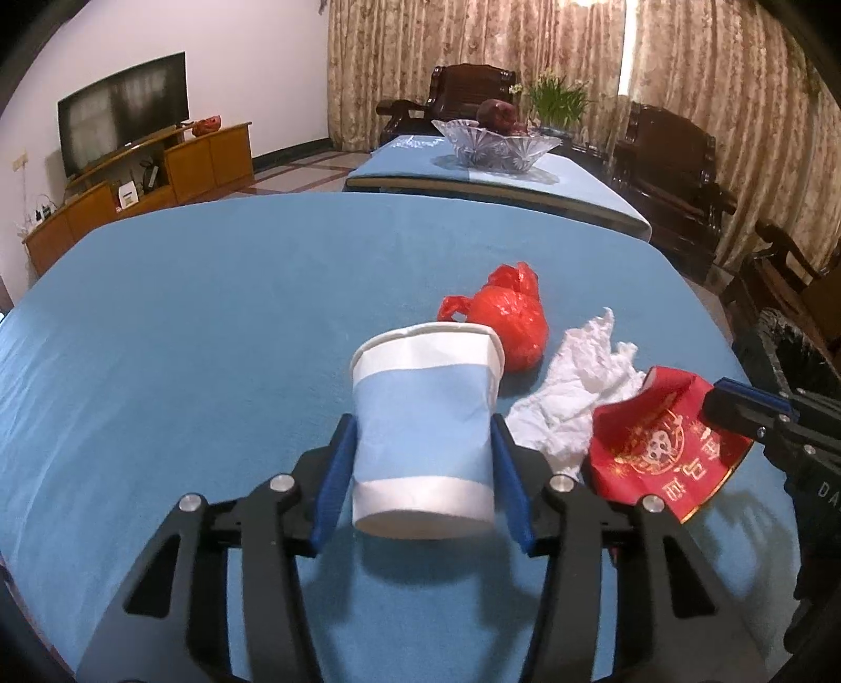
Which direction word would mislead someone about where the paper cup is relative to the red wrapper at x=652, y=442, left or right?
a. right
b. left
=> a. right
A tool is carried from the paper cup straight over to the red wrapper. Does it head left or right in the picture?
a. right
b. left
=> a. right
